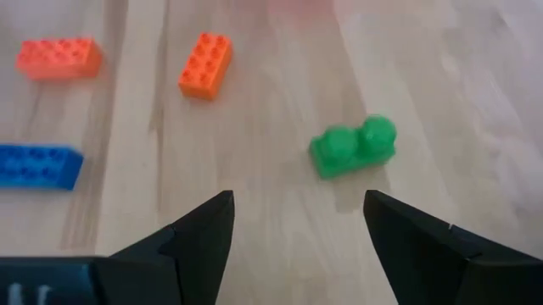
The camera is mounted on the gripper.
Need to know the nearer one: the orange block at pixel <202, 74> or the green block at pixel <349, 149>.

The green block.

How wide is the orange block at pixel <202, 74>, so I know how far to open the claw?

About 35 millimeters.

The blue block at pixel <36, 166> is how far from the camera?

About 207 millimeters.

Whats the length of the green block at pixel <349, 149>

About 65 millimeters.

